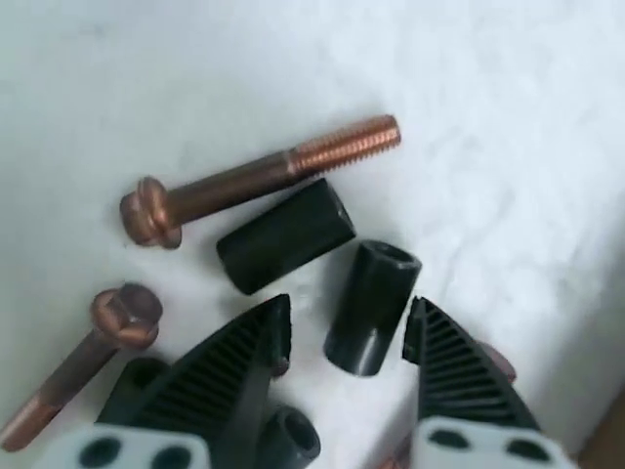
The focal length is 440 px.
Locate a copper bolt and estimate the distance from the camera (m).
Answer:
(259, 181), 0.114 m

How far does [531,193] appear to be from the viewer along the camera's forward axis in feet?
0.40

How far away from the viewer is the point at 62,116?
0.398 ft

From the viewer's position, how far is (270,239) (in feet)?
0.37

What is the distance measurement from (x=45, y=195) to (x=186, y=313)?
5.2 centimetres

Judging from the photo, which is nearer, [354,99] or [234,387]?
[234,387]

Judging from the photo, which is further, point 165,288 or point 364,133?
point 165,288

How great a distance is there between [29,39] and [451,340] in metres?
0.13

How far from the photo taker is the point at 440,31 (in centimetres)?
11.2

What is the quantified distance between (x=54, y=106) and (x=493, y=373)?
0.425ft

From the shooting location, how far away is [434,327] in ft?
0.36

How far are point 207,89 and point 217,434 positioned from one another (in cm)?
8.5

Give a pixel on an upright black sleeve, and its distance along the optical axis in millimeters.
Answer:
(371, 309), 117 millimeters

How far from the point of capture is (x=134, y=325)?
0.12 m

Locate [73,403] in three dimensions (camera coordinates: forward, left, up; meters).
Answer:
(0.145, 0.081, -0.055)

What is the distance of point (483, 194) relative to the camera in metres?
0.12

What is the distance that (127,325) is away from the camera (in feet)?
0.40

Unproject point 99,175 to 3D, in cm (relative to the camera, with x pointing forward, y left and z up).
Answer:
(12.5, 6.3, 1.7)

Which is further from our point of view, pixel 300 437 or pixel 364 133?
pixel 300 437
